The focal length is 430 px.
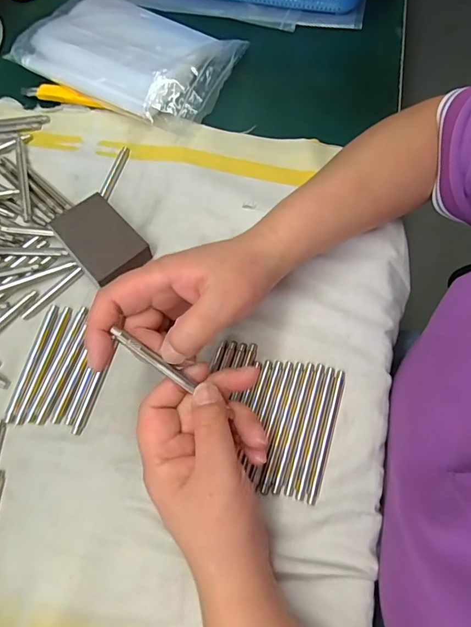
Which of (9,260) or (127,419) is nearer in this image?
(127,419)

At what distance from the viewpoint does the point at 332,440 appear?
32.8cm

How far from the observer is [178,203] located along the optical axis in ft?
1.285

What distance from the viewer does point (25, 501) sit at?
13.58 inches

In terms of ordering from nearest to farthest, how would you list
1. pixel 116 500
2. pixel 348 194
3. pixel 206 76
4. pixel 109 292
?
pixel 109 292
pixel 348 194
pixel 116 500
pixel 206 76

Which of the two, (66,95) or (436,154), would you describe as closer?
(436,154)

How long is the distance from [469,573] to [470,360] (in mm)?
111

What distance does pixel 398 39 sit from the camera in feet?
1.388

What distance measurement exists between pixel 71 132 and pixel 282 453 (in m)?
0.365

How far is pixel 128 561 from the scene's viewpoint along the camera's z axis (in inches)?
12.90

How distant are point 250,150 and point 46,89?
0.734 ft

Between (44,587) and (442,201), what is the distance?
0.399m

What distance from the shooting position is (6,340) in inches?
15.05

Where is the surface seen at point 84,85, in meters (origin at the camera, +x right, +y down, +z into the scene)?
(-0.150, -0.229, 0.424)

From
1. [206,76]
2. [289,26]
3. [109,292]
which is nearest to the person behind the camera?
[109,292]

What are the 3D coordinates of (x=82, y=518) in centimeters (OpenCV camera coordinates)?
(-10.4, 14.1, 33.7)

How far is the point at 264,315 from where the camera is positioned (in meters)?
0.359

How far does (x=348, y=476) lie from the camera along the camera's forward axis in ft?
1.049

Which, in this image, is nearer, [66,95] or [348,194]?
[348,194]

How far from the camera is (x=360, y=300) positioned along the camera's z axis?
1.153 ft

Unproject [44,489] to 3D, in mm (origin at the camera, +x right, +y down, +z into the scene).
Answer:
(-134, 123, 346)

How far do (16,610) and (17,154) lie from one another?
1.204 feet

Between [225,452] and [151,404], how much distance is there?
0.182ft
